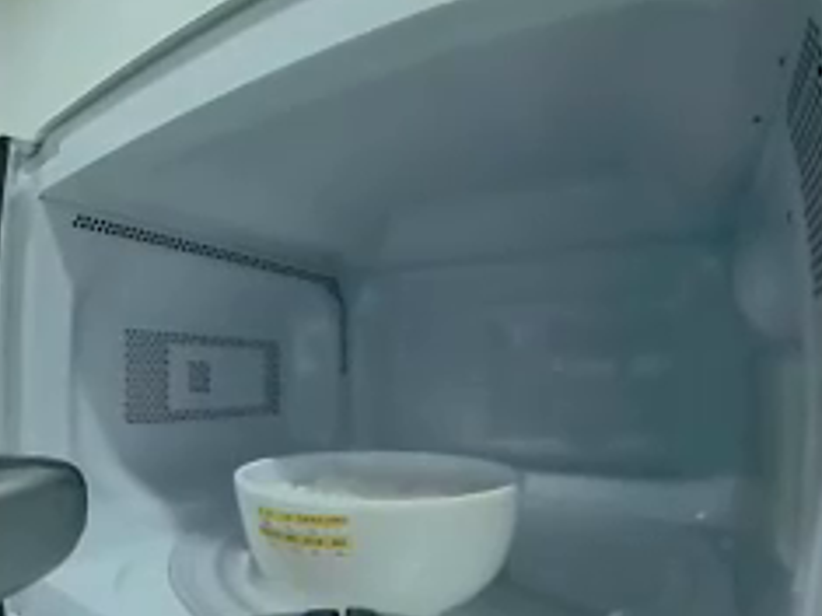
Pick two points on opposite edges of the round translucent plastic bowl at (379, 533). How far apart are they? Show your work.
True size ≈ 7.8 cm
Edges: (246, 533), (512, 533)
Size in pixels = 512 - 246 = 266 px
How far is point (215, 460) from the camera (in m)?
0.337
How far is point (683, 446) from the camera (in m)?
0.288
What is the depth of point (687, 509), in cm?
28.4
